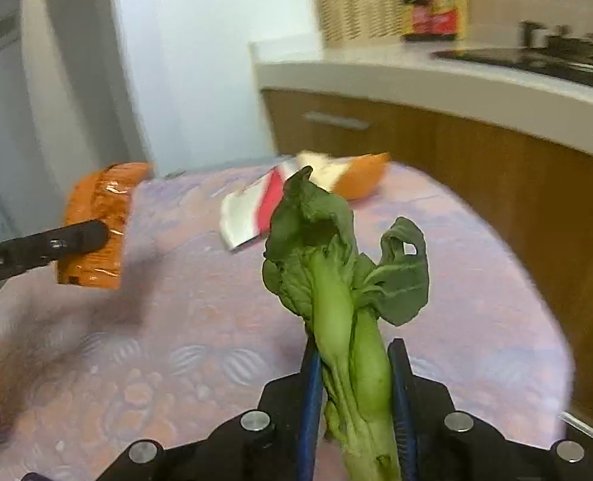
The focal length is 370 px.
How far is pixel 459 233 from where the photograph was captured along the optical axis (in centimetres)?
28.0

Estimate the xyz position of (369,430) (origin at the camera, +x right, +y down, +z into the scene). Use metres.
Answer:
(0.020, 0.055, 0.096)

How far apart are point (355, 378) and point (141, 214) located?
0.40m

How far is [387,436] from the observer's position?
0.09 meters

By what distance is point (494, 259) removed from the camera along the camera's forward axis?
9.73 inches

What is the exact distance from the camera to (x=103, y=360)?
0.24 metres

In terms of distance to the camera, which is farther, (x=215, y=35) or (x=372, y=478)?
(x=215, y=35)

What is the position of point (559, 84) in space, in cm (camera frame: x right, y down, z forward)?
(26.1, -16.9, 28.5)

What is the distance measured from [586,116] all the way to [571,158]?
0.180 ft

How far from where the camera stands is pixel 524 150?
325mm

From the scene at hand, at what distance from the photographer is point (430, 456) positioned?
0.217 ft

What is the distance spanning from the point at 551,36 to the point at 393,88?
33.7 cm

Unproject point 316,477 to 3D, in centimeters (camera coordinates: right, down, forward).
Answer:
(0.6, 11.4, 15.2)

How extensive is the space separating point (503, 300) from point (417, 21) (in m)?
0.76

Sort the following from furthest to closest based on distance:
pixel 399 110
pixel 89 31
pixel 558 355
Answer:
pixel 89 31 → pixel 399 110 → pixel 558 355

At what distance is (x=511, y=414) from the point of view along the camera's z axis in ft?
0.49

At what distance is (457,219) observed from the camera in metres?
0.30

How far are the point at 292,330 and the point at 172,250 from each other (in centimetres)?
17.1

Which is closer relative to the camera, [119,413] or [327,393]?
[327,393]

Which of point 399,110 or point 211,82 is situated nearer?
point 399,110

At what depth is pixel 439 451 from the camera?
0.220ft

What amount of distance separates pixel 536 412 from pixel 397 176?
0.28 meters

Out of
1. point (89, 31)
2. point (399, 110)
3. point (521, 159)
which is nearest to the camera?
point (521, 159)
